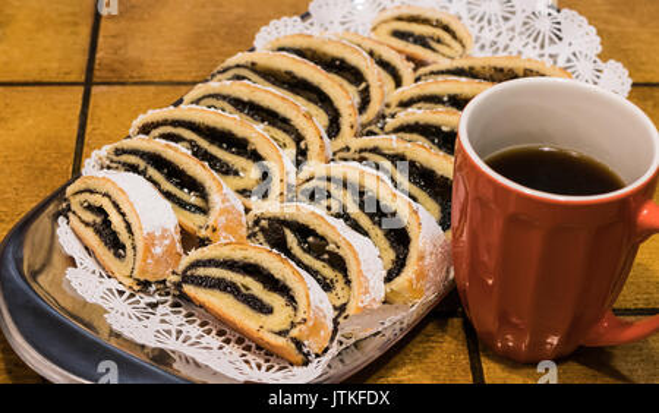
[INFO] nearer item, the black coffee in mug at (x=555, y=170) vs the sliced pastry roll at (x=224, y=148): black coffee in mug
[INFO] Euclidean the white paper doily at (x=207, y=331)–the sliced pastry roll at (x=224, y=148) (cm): 11.4
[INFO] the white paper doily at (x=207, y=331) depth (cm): 57.2
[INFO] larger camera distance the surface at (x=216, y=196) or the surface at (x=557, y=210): surface at (x=216, y=196)
